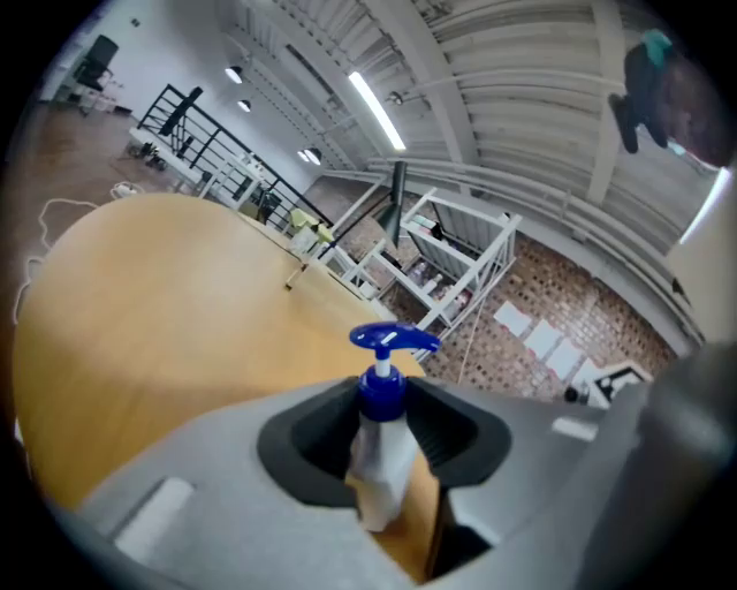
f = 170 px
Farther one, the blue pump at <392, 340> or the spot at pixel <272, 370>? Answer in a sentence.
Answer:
Between the blue pump at <392, 340> and the spot at pixel <272, 370>, the greater distance from the camera belongs to the spot at pixel <272, 370>.
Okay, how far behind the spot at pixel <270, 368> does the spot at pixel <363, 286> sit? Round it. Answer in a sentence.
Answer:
The distance from the camera to the spot at pixel <363, 286> minus the distance to the spot at pixel <270, 368> comes out to 58 in.
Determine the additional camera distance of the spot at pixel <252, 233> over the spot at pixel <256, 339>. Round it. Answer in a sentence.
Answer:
Subtracting the depth of the spot at pixel <256, 339> from that of the spot at pixel <252, 233> gives 10 in.
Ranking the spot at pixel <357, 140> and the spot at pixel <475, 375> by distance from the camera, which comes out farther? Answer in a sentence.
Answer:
Of the spot at pixel <357, 140> and the spot at pixel <475, 375>, the one with the larger depth is the spot at pixel <357, 140>.
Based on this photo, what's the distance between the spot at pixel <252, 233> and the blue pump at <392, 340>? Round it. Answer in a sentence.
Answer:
A straight line from the spot at pixel <252, 233> to the blue pump at <392, 340> would be 23 in long.
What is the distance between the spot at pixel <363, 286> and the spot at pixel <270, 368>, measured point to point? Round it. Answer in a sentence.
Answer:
The direct distance between the spot at pixel <363, 286> and the spot at pixel <270, 368> works out to 59 in.
